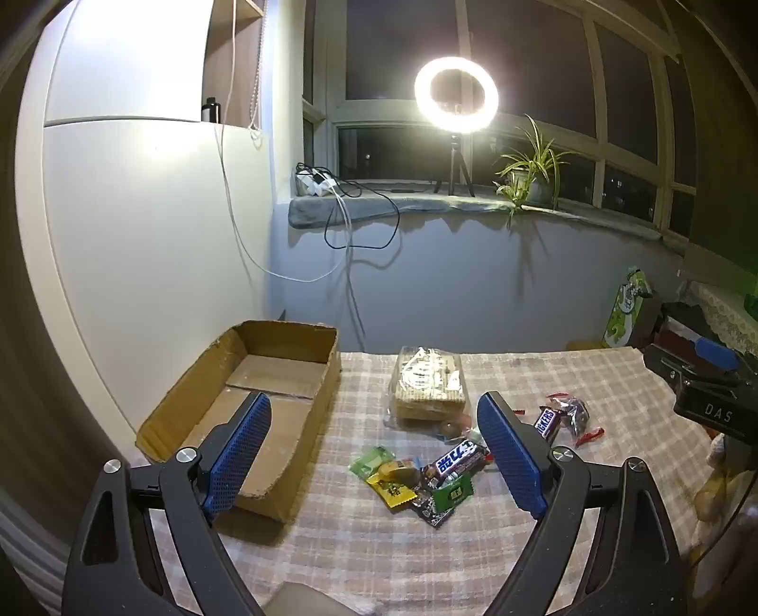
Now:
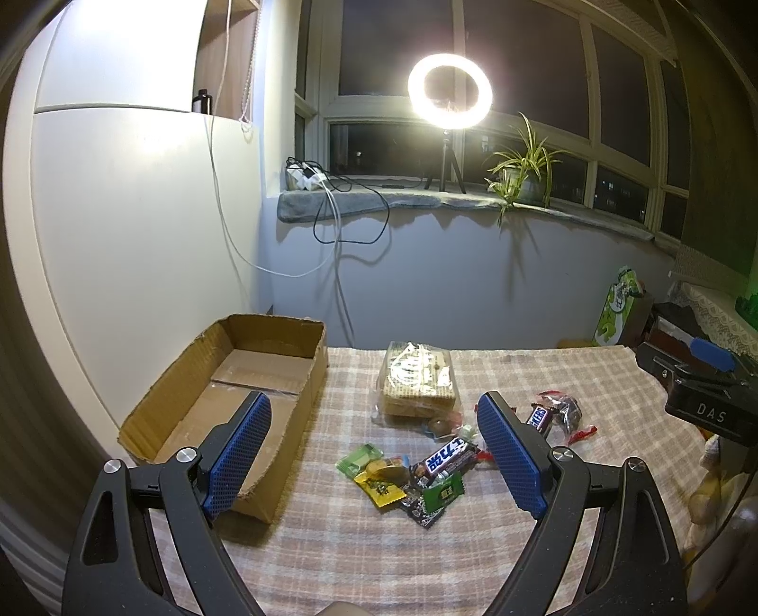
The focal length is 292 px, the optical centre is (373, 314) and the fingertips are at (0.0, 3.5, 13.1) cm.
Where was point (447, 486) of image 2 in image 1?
[456, 487]
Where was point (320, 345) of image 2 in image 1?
[333, 350]
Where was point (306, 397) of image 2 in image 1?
[320, 401]
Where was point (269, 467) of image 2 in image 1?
[285, 469]
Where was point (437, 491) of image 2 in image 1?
[446, 491]
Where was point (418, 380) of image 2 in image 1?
[428, 384]
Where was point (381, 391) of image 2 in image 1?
[393, 395]
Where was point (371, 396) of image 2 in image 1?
[383, 399]
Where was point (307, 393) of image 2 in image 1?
[321, 397]
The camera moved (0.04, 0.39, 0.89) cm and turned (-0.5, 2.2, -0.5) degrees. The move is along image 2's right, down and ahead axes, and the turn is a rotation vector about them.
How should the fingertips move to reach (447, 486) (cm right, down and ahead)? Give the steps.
In image 1: (456, 487)
Lens distortion: too large to triangulate
Estimated depth ≈ 22.7 cm
Right of the camera ≈ 6.7 cm
Down from the camera ≈ 15.7 cm
Offset = (right, down, depth) - fingertips = (6.7, 15.7, 22.7) - (0.0, 3.5, 13.1) = (6.7, 12.2, 9.6) cm
Between the fingers? no
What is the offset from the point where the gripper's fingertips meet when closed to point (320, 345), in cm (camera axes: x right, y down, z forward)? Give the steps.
In image 1: (333, 350)
Lens distortion: small
Without the rotation = (333, 350) rotated by (0.5, -2.2, 0.5) degrees = (321, 347)
Shift in y = 347 - 345 = 2 px, too small to triangulate
Estimated depth ≈ 33.8 cm
Right of the camera = (x - centre x) · depth / focal length = (320 - 373) · 33.8 / 292 = -6.1 cm
Down from the camera = (y - centre y) · depth / focal length = (345 - 314) · 33.8 / 292 = 3.6 cm
Offset = (right, down, depth) - fingertips = (-6.1, 3.6, 33.8) - (0.0, 3.5, 13.1) = (-6.1, 0.1, 20.7) cm
Between the fingers? no
